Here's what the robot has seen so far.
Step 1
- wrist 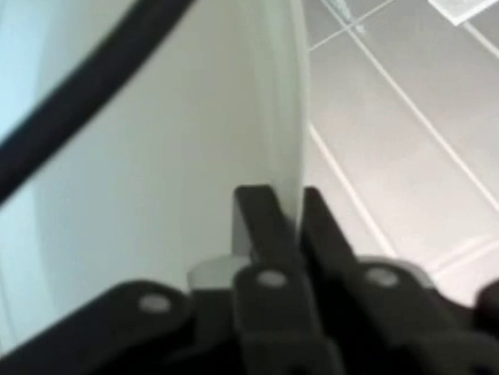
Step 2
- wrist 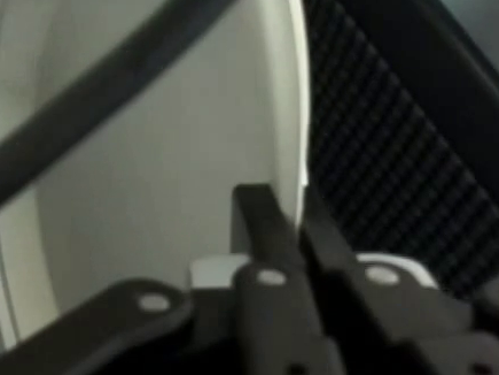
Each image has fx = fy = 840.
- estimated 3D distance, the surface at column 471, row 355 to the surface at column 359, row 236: 15.8 cm
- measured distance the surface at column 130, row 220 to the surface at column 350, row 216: 6.9 cm
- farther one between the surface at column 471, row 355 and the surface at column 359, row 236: the surface at column 359, row 236
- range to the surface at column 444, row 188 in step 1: 85.6 cm
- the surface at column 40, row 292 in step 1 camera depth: 26.7 cm
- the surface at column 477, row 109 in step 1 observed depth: 89.1 cm
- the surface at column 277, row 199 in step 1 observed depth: 16.0 cm
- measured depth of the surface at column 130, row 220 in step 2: 23.7 cm
